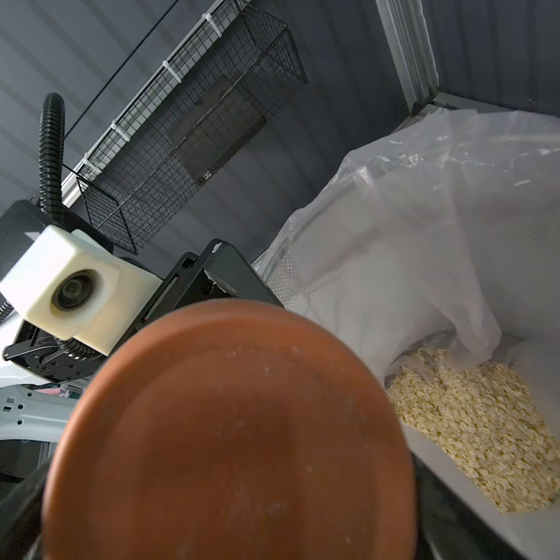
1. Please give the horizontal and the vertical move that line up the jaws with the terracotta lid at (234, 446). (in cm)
left: 0.1 / up: 2.4
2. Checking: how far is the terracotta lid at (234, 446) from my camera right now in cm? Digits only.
7.1
